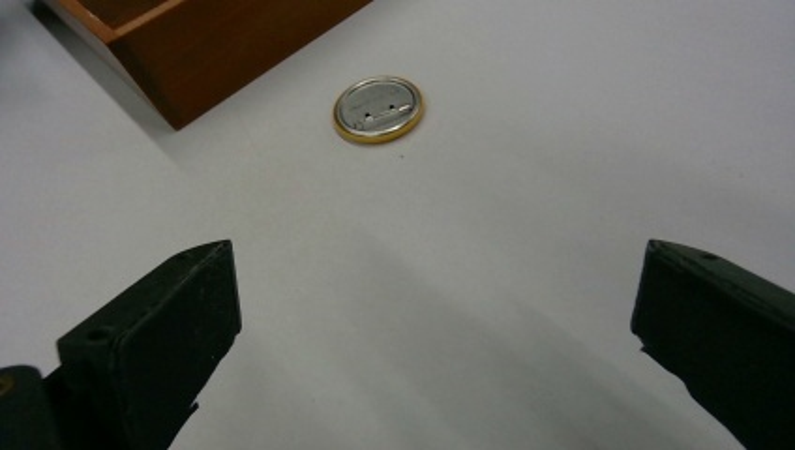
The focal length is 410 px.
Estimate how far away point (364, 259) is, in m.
0.152
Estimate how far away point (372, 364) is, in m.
0.131
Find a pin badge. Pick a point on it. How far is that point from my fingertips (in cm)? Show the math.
Where the fingertips would meet: at (428, 256), depth ≈ 11.2 cm
Pin badge: at (379, 107), depth ≈ 19.2 cm
Ahead = object depth - fingertip depth = 19.2 - 11.2 = 8.0 cm
Right of the fingertips ≈ -1.7 cm
Down from the fingertips ≈ -6.4 cm
Straight-line distance = √(ahead² + right² + down²) = √(8.0² + (-1.7)² + (-6.4)²) = 10.4 cm
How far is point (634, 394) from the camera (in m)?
0.115
